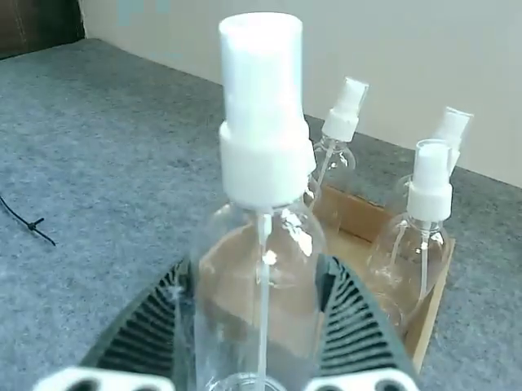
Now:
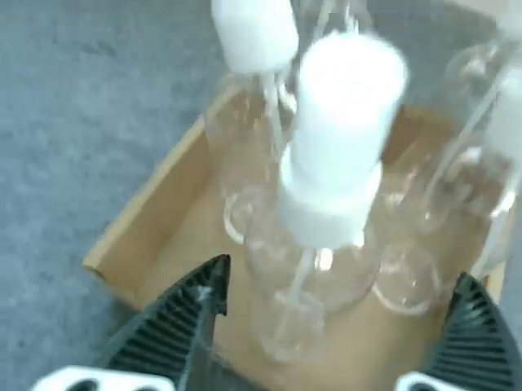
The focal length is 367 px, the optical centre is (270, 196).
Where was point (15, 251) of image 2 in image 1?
[119, 279]
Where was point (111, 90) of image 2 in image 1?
[185, 188]
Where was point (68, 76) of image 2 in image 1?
[158, 179]
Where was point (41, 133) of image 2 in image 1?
[139, 211]
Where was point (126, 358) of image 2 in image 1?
on the gripper
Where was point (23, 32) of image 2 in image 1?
[128, 149]
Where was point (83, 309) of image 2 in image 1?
hidden
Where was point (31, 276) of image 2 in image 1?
[129, 295]
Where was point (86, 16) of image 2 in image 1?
[171, 143]
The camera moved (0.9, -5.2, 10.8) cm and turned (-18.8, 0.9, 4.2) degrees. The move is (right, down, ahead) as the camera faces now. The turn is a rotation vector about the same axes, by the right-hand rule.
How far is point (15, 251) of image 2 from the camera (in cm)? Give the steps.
Same point in image 1: (119, 279)
Lens distortion: small
Without the rotation = (119, 279) rotated by (18.8, -0.9, -4.2) degrees = (118, 168)
Parallax in x = 118 − 15 = 103 px
Pixels from centre = 118 − 270 = -152 px
Depth = (focal length × move right − pixels from centre × move ahead) ÷ parallax = (367 × 0.9 − (-152) × 10.8) ÷ 103 = (330.3 − (-1641.6)) ÷ 103 = 1971.9 ÷ 103 = 19.1 cm
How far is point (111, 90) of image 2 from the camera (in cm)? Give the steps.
Same point in image 1: (185, 188)
Lens distortion: small
Without the rotation = (185, 188) rotated by (18.8, -0.9, -4.2) degrees = (168, 69)
Parallax in x = 168 − 111 = 57 px
Pixels from centre = 168 − 270 = -102 px
Depth = (focal length × move right − pixels from centre × move ahead) ÷ parallax = (367 × 0.9 − (-102) × 10.8) ÷ 57 = (330.3 − (-1101.6)) ÷ 57 = 1431.9 ÷ 57 = 25.1 cm
